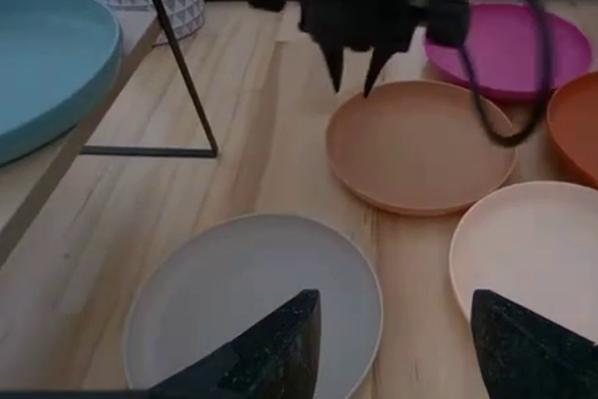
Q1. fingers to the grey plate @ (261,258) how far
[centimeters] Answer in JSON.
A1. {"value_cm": 26.9}

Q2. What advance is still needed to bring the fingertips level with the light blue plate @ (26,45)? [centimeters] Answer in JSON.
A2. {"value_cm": 20.7}

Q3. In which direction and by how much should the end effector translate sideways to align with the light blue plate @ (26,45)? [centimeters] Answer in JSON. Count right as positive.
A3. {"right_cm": -23.0}

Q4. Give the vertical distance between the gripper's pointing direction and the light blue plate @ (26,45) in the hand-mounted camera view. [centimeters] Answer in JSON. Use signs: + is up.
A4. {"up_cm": 7.8}

